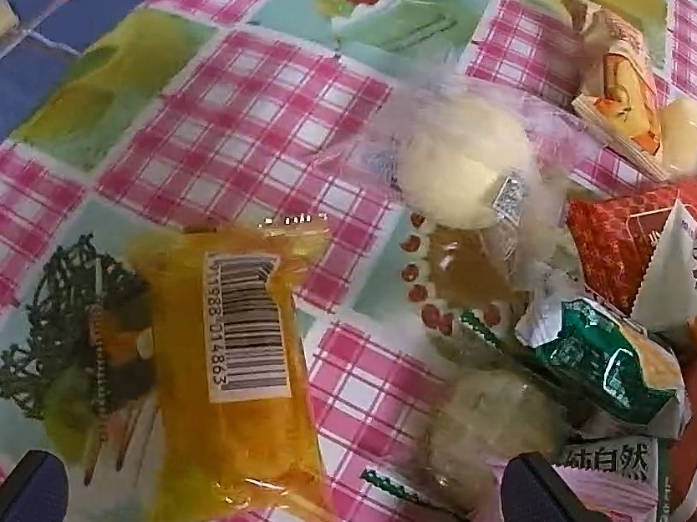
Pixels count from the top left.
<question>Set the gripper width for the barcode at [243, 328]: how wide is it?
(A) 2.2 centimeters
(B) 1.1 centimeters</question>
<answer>A</answer>
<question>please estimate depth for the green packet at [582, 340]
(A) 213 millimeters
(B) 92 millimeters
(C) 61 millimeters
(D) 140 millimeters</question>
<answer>D</answer>
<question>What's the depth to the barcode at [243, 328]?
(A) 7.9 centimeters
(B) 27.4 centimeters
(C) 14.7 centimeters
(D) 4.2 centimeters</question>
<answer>C</answer>
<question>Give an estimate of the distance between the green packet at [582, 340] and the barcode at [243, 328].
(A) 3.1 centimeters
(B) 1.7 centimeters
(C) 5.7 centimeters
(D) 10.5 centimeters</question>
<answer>D</answer>
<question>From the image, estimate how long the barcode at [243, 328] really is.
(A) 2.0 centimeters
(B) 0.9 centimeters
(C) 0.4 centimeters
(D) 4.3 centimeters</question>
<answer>D</answer>
